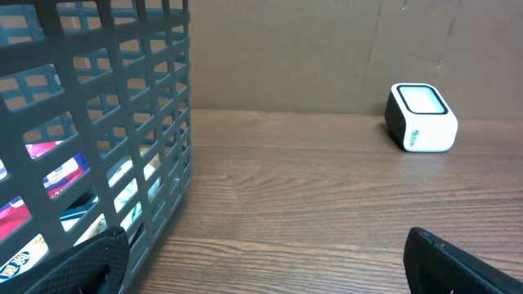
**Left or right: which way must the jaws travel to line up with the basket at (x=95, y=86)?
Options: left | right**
left

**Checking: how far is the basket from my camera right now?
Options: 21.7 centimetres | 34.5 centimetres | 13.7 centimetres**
13.7 centimetres

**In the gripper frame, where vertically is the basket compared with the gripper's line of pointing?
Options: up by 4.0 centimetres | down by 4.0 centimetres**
up by 4.0 centimetres

